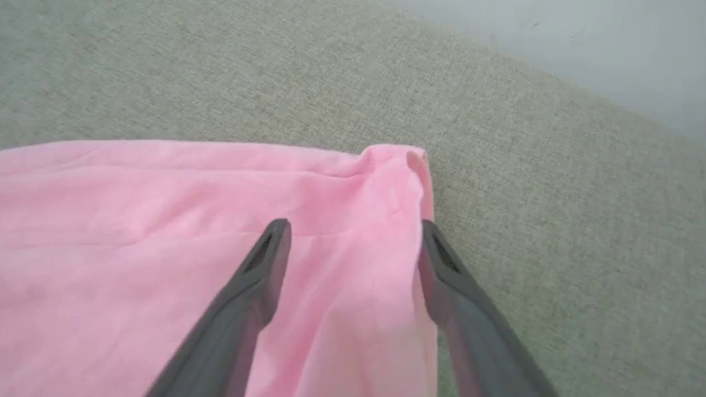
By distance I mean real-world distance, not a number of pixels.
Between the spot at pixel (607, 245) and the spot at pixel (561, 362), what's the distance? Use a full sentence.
distance from the spot at pixel (607, 245) to the spot at pixel (561, 362) is roughly 5.4 cm
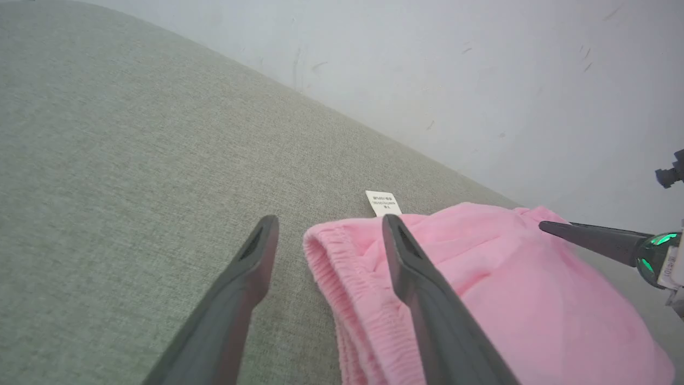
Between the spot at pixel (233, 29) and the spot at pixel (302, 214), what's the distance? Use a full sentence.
distance from the spot at pixel (233, 29) to the spot at pixel (302, 214) is roughly 40.6 cm
